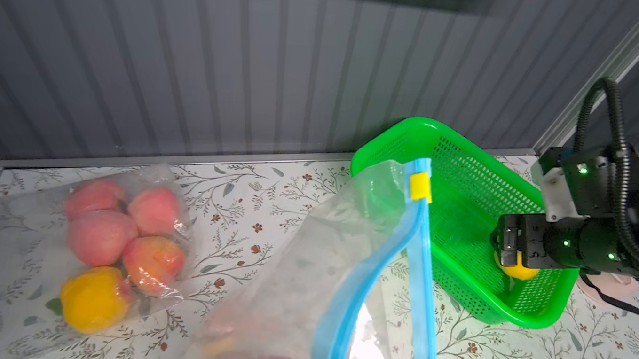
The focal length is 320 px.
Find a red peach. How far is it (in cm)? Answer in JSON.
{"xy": [98, 238], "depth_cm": 39.6}
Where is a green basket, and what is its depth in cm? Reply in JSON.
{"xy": [481, 191], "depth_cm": 62.5}
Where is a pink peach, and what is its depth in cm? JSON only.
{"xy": [152, 208], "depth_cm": 44.4}
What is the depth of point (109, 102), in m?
0.49
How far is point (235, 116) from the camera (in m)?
0.56
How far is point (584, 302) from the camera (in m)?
0.58
